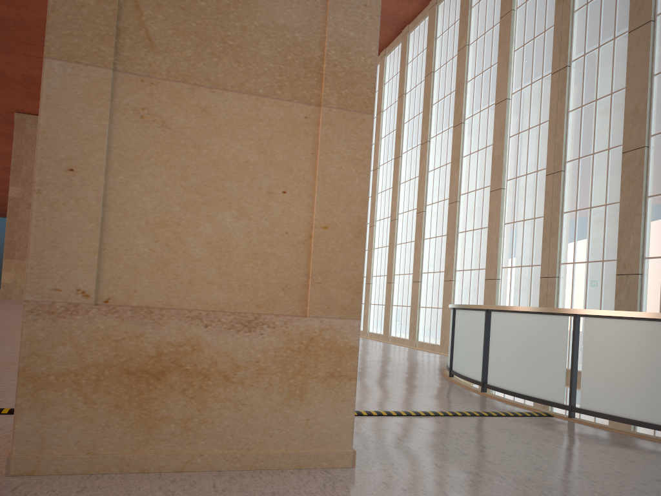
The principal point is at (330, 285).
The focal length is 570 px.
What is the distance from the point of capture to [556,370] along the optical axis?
949 centimetres

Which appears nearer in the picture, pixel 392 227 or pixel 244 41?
pixel 244 41

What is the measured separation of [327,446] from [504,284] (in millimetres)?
17422

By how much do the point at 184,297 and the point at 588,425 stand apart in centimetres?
661

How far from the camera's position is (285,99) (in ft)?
18.1

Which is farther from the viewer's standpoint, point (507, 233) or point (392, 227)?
point (392, 227)

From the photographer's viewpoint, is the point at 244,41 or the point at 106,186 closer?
the point at 106,186

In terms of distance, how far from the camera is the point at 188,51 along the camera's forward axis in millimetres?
5241

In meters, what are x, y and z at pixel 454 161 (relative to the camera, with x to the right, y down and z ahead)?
(5.56, -5.56, 25.70)

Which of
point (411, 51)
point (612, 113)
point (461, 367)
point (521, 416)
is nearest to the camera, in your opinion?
point (521, 416)

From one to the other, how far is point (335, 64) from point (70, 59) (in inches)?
95.0

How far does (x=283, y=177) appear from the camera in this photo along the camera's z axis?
5498 millimetres

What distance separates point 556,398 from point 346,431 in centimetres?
523

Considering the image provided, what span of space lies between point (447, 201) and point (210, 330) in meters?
22.5

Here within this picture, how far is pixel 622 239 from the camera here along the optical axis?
16.1 metres

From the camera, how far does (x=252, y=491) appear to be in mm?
4746

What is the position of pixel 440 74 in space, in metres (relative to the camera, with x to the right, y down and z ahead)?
(5.37, -10.29, 27.88)

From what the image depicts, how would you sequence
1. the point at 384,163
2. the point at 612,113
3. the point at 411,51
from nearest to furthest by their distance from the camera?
the point at 612,113 < the point at 411,51 < the point at 384,163

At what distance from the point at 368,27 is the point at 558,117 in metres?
15.5

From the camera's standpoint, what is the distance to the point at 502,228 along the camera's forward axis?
21982 mm

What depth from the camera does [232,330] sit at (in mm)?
5307

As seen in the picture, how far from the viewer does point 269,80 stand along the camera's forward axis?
547 centimetres

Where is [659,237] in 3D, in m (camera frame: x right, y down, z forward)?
(8.72, -1.26, 15.14)
